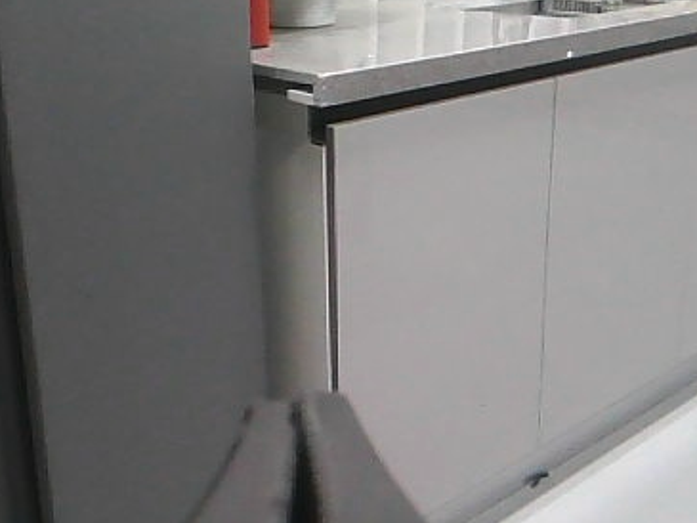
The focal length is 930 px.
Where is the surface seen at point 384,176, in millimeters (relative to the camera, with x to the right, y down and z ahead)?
(49, -116, 1268)

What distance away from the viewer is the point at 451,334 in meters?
1.43

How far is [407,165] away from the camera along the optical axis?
1.30 meters

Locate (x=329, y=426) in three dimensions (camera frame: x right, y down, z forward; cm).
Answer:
(-0.2, 1.8, 10.6)

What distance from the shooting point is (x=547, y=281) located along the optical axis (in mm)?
1599

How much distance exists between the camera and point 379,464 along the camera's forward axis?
0.312 feet

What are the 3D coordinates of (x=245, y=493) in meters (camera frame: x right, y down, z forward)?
(-0.010, 0.022, 0.089)

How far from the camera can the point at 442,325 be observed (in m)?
1.41

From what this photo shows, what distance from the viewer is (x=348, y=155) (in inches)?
48.01

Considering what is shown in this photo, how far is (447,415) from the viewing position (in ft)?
4.79

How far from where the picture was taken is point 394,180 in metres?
1.28

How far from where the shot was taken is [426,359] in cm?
139.5
